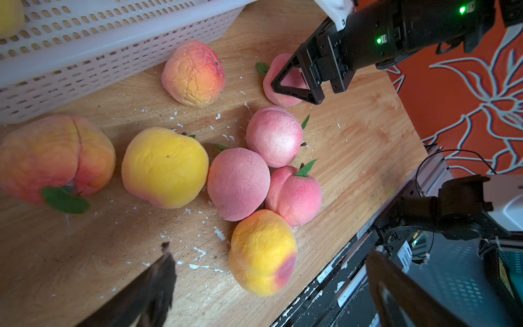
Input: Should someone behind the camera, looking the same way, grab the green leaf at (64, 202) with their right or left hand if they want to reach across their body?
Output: right
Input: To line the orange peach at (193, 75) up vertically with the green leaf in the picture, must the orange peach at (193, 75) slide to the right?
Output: no
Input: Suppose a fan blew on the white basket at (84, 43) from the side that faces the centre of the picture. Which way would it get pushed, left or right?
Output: left
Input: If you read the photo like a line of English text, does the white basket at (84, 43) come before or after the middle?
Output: before
